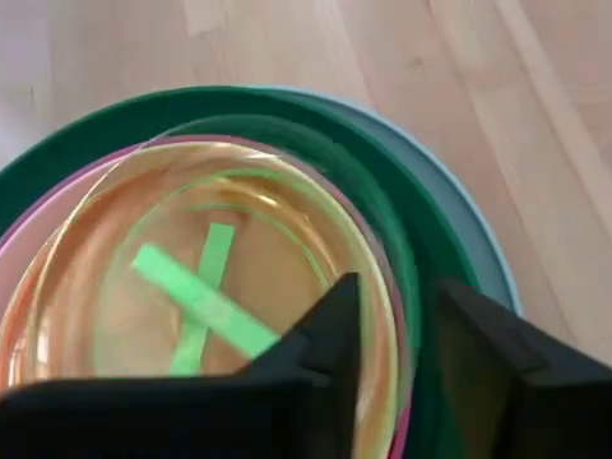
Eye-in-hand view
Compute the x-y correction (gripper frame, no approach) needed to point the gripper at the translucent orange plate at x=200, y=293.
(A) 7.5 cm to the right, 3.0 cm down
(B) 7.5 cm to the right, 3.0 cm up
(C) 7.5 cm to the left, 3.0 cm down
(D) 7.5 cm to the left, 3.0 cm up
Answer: C
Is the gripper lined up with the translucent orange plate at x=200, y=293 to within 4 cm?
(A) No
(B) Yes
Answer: A
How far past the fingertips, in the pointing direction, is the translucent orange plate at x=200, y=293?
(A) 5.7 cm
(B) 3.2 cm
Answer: A
